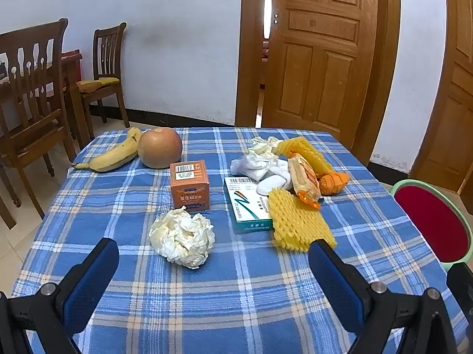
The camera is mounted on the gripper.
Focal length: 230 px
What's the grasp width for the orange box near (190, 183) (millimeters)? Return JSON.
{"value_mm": 44}
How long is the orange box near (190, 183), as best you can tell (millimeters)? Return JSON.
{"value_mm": 62}
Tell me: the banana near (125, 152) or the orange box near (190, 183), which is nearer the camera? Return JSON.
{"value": "orange box"}
